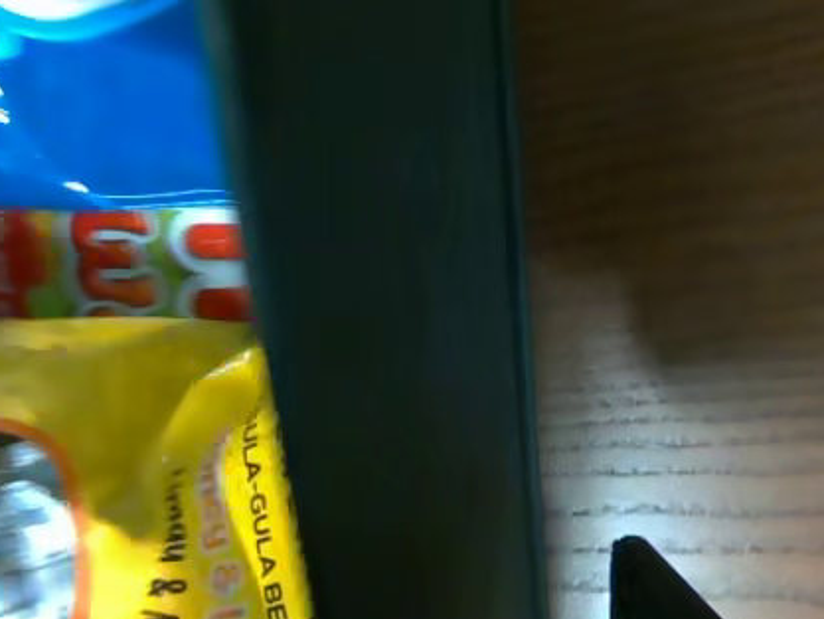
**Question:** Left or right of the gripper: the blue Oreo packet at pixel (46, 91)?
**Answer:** Left

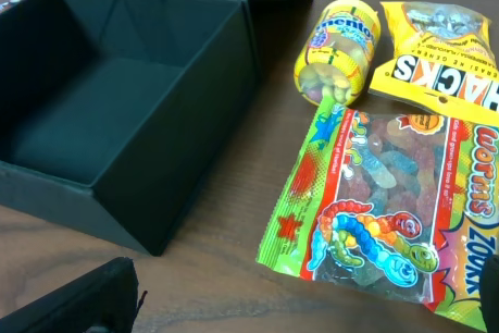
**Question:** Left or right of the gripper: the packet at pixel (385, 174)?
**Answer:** Right

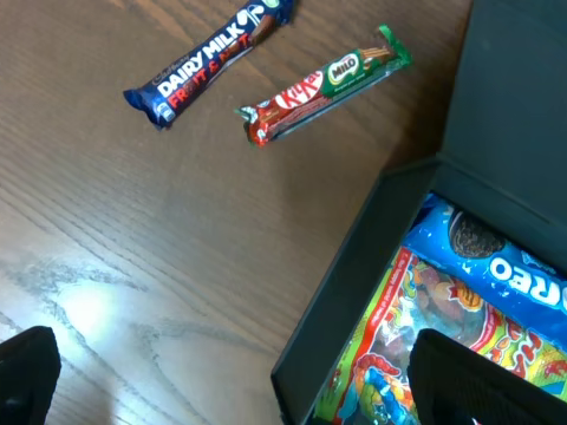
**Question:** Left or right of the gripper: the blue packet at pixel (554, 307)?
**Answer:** Right

